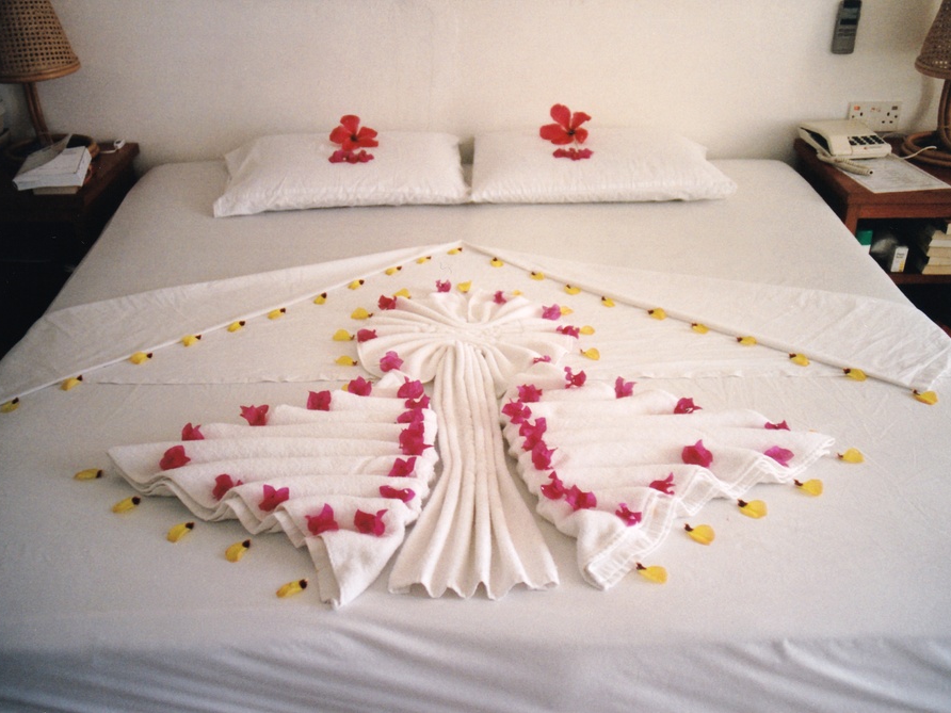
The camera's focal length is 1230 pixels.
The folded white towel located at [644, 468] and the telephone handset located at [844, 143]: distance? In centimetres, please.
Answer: I get 136.3 centimetres.
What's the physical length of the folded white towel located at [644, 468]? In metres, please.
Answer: Roughly 0.551 metres at its longest.
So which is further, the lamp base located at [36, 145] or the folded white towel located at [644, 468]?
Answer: The lamp base.
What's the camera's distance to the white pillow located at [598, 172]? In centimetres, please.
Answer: Maybe 301.8 centimetres.
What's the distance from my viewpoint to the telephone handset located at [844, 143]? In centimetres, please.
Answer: 311.4 centimetres or so.
